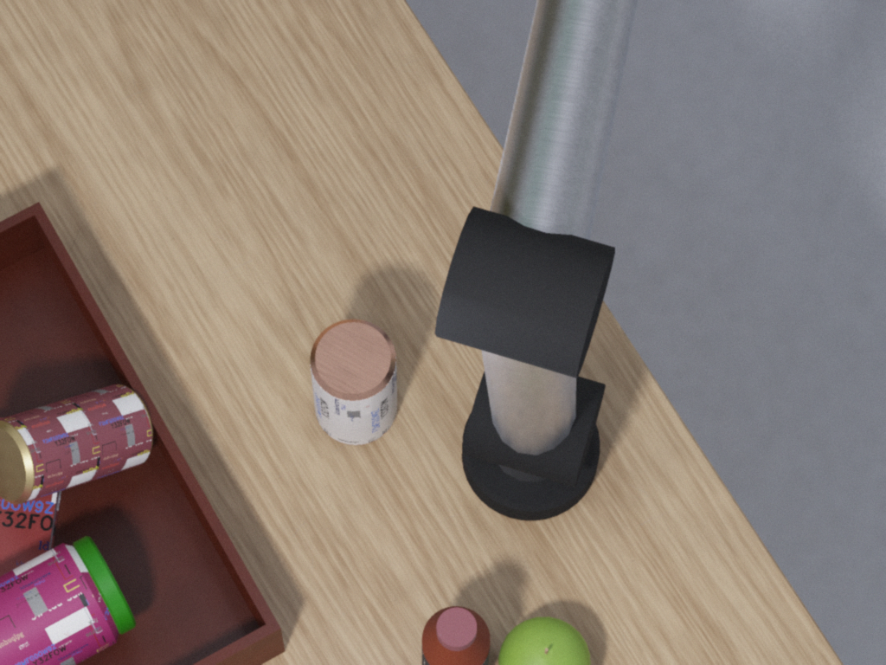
Distance of the jar at (60, 608) relative to the bottle at (455, 638)?
(A) 0.47 m
(B) 0.30 m
Answer: (B) 0.30 m
Estimate depth: the jar at (60, 608).
(A) 2.26 m
(B) 4.05 m
Answer: (A) 2.26 m
Is the separation between the bottle at (455, 638) and the camera under 3 m?
(A) Yes
(B) No
Answer: (A) Yes
How far is the can at (354, 381) from me, looking through this camera?
(A) 0.60 m
(B) 0.31 m
(C) 2.31 m
(D) 1.18 m
Answer: (C) 2.31 m
what is distance of pixel (239, 438) to the camera
(A) 5.34 m
(B) 2.42 m
(C) 3.59 m
(D) 7.93 m
Answer: (B) 2.42 m
Where along the depth axis is pixel (236, 562), counting from the camera?
(A) 1.44 m
(B) 3.69 m
(C) 2.31 m
(D) 5.90 m
Answer: (C) 2.31 m
